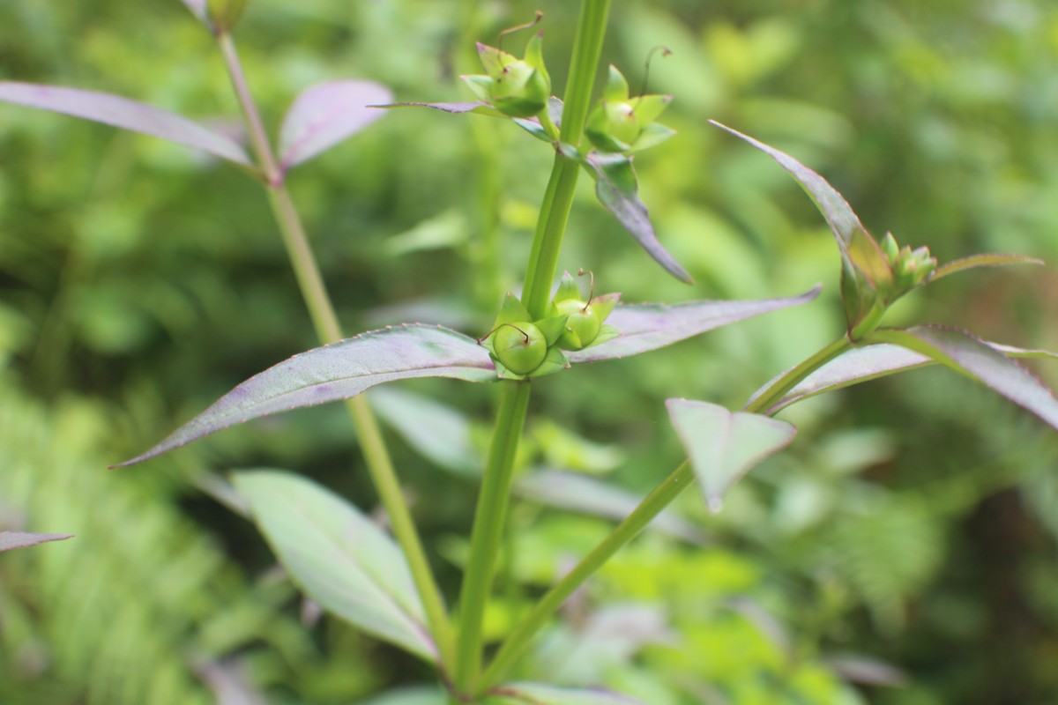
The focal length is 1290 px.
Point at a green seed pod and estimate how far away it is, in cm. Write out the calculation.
Position in the image: (513, 80)
Edge pixels: (462, 76), (550, 91)
Size in pixels = sqrt((550 - 462)**2 + (91 - 76)**2) = 89 px
Physical size ~ 1.1 cm
Distance = focal length * physical size / size in pixels = 1290 * 1.1 / 89 = 15.9 cm
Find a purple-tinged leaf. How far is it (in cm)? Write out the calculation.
Position in the image: (339, 377)
Edge pixels: (115, 466), (473, 339)
Size in pixels = sqrt((473 - 115)**2 + (466 - 339)**2) = 380 px
Physical size ~ 4.7 cm
Distance = focal length * physical size / size in pixels = 1290 * 4.7 / 380 = 16.0 cm
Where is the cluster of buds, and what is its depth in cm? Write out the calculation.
Position in the image: (547, 332)
Edge pixels: (490, 356), (620, 295)
Size in pixels = sqrt((620 - 490)**2 + (356 - 295)**2) = 144 px
Physical size ~ 1.9 cm
Distance = focal length * physical size / size in pixels = 1290 * 1.9 / 144 = 17.0 cm
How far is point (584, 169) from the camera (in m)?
0.160
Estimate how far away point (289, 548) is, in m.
0.221
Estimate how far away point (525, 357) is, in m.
0.164
